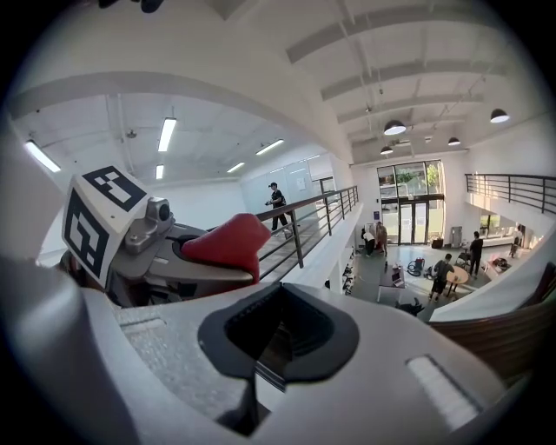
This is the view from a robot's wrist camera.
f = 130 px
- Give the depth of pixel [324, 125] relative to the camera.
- 255 cm.
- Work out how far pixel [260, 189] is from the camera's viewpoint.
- 596 cm.
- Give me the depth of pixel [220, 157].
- 520 cm.
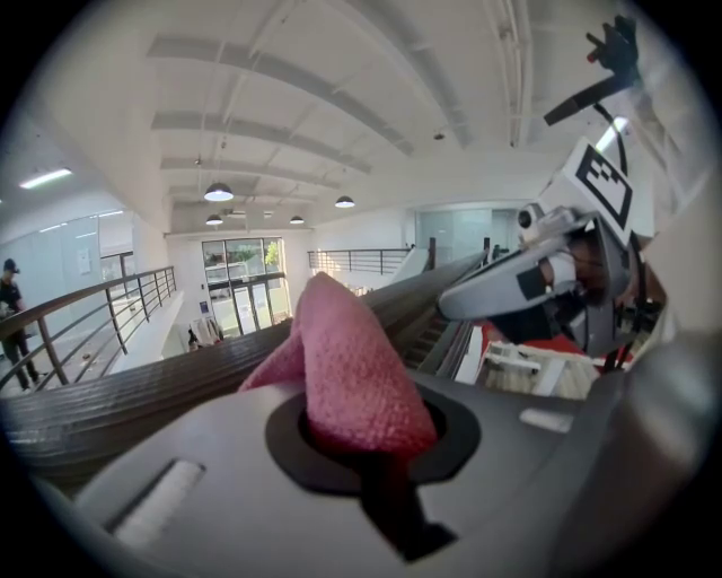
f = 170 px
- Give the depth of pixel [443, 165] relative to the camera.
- 355 cm.
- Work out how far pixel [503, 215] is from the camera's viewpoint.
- 454 cm.
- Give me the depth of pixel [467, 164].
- 319 cm.
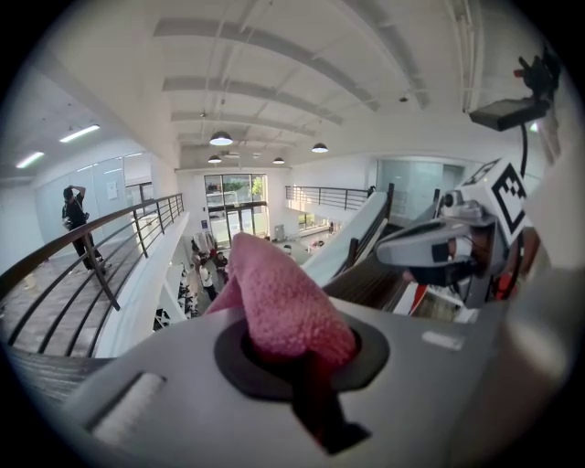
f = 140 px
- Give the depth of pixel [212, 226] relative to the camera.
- 662 cm.
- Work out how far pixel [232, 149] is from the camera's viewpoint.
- 545 cm.
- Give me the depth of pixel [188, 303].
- 292 cm.
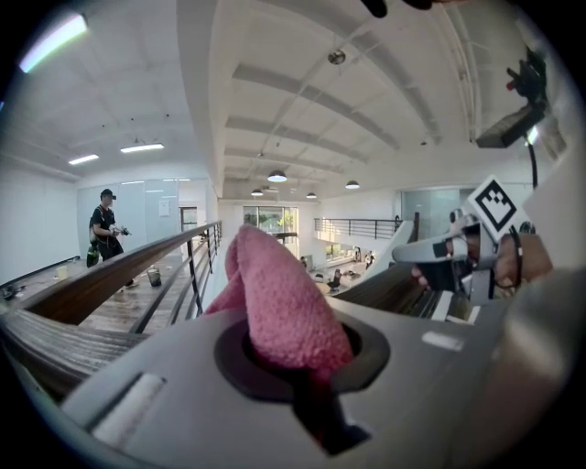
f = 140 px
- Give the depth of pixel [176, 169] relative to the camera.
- 341 cm.
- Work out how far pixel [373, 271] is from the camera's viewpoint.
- 279 cm.
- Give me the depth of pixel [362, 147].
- 437 cm.
